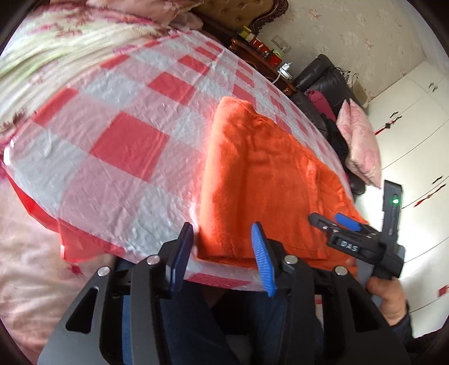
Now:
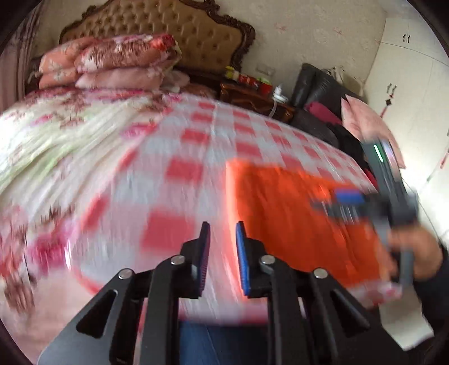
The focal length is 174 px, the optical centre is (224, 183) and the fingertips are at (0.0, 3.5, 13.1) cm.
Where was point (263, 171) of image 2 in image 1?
[257, 119]
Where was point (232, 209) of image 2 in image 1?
[215, 143]
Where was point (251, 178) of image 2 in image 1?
[244, 121]
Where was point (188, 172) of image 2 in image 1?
[176, 87]
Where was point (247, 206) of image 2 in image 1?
[233, 147]
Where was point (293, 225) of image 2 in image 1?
[276, 185]
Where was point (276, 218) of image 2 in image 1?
[261, 171]
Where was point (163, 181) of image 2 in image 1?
[145, 87]
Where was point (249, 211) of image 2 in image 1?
[234, 153]
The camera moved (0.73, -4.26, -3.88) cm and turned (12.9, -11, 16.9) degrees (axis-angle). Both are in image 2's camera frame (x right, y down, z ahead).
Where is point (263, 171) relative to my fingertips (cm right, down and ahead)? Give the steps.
Same point in image 1: (257, 119)
Lens distortion: too large to triangulate
Estimated depth ≈ 30.2 cm
Right of the camera = (x - centre x) * depth / focal length = (263 - 224) * 30.2 / 174 = 6.8 cm
Down from the camera = (y - centre y) * depth / focal length = (171 - 183) * 30.2 / 174 = -2.1 cm
Offset = (right, down, depth) - fingertips = (6.8, -2.1, 30.2) - (0.0, 3.5, 13.1) = (6.8, -5.6, 17.1) cm
Between the fingers? no
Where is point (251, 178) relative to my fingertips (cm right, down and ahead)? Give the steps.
Same point in image 1: (244, 121)
Lens distortion: too large to triangulate
Estimated depth ≈ 27.7 cm
Right of the camera = (x - centre x) * depth / focal length = (251 - 224) * 27.7 / 174 = 4.3 cm
Down from the camera = (y - centre y) * depth / focal length = (178 - 183) * 27.7 / 174 = -0.8 cm
Offset = (right, down, depth) - fingertips = (4.3, -0.8, 27.7) - (0.0, 3.5, 13.1) = (4.3, -4.3, 14.6) cm
Between the fingers? no
